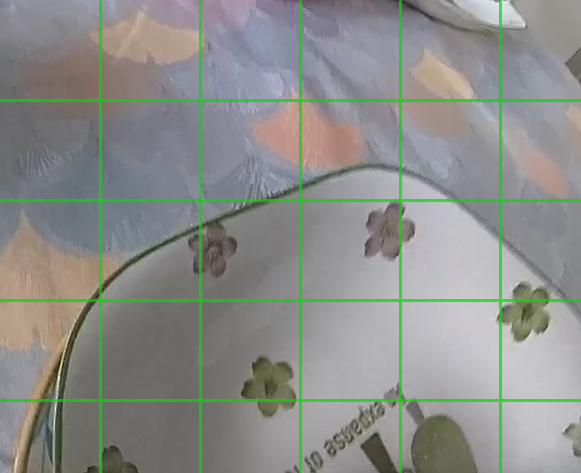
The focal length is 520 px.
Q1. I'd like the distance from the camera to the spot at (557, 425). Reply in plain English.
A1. It's about 16.3 centimeters away.

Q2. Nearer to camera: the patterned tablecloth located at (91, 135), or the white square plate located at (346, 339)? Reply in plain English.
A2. It looks like the white square plate is nearer.

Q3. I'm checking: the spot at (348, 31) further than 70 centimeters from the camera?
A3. No.

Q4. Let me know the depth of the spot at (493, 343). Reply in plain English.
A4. 17.2 centimeters from the camera.

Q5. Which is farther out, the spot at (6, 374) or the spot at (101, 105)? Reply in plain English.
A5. The spot at (101, 105) is more distant.

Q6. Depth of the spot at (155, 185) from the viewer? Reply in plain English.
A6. About 19.6 centimeters from the camera.

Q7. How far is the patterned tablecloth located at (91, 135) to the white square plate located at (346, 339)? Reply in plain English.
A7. Close to 12.6 centimeters.

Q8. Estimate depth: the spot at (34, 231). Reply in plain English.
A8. 16.6 centimeters.

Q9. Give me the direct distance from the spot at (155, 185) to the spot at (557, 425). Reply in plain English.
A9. approx 17.4 centimeters

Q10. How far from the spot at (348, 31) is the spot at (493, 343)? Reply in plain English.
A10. It comes to 22.2 centimeters.

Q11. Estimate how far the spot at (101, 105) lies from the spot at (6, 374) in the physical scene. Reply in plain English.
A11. Approximately 12.1 centimeters.

